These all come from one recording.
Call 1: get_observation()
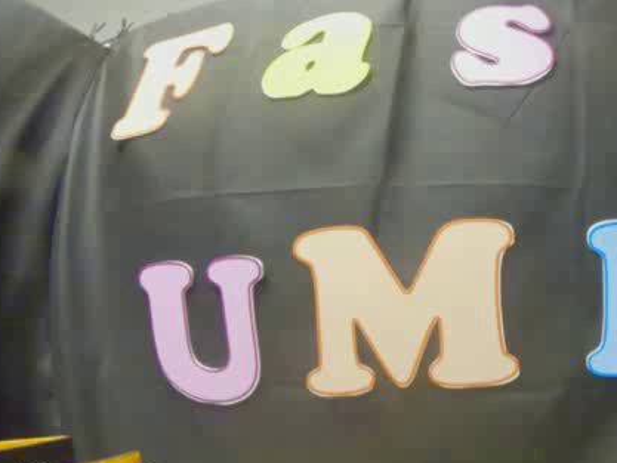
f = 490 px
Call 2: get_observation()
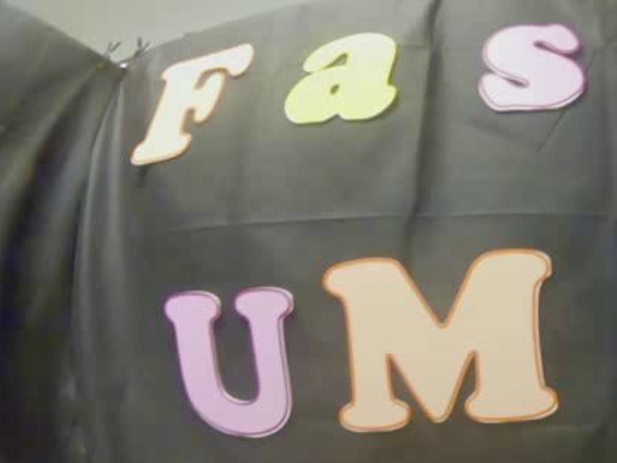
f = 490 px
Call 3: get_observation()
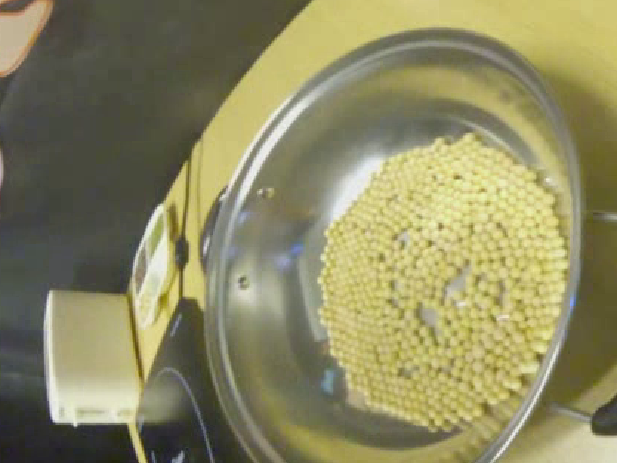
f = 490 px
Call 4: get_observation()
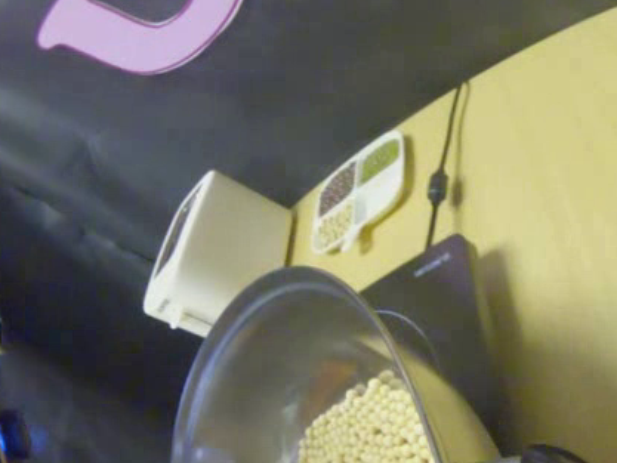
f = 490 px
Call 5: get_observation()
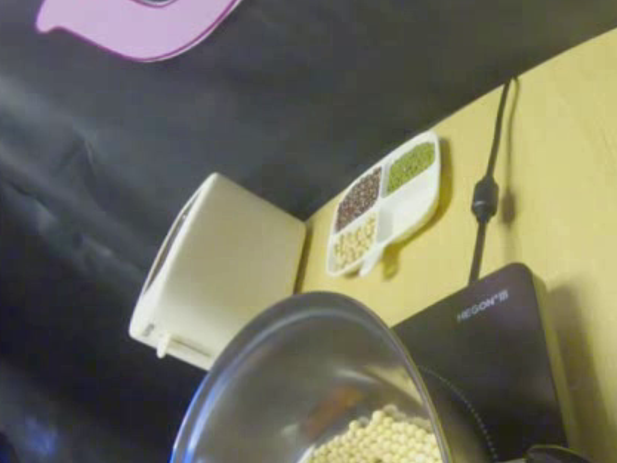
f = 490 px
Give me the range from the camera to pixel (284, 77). 53 cm.
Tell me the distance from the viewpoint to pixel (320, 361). 25 cm.
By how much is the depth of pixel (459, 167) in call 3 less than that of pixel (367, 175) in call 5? 29 cm.
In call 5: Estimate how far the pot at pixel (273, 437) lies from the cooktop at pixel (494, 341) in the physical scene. 16 cm.
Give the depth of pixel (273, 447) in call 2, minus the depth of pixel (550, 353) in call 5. 62 cm.
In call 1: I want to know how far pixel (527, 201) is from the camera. 77 cm.
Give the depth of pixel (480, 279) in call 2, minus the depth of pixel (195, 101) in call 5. 17 cm.
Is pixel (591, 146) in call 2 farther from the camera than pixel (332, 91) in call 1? No.
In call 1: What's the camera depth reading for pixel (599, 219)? 72 cm.
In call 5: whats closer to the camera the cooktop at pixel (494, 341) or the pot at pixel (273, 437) The cooktop.
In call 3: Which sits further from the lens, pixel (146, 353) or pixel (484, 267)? Pixel (146, 353).
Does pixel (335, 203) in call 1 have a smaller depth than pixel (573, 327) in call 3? No.
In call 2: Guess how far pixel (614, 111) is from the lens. 73 cm.
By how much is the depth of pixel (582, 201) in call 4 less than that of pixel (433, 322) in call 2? 43 cm.
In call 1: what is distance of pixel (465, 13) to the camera 90 cm.
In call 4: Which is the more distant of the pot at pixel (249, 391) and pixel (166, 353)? Pixel (166, 353).
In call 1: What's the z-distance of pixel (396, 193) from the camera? 84 cm.
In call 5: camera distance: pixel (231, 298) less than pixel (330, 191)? Yes.
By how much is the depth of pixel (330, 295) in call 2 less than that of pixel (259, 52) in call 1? 17 cm.
